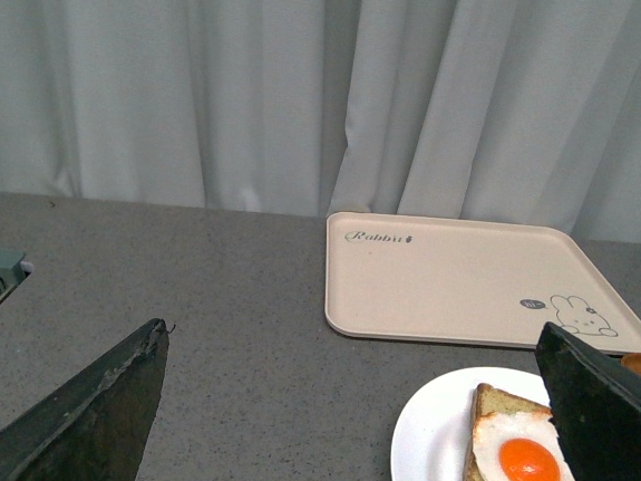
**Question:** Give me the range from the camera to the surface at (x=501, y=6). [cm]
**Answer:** The surface at (x=501, y=6) sits about 53.9 centimetres away.

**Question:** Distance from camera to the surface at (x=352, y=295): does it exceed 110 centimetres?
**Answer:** no

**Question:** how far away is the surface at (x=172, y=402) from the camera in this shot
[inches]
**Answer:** 15.5 inches, roughly.

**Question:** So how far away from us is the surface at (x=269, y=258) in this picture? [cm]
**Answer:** Maybe 60.1 centimetres.

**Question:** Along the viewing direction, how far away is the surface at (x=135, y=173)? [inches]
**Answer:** Approximately 26.8 inches.

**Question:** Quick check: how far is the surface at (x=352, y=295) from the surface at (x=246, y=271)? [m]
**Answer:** 0.140 metres or so.

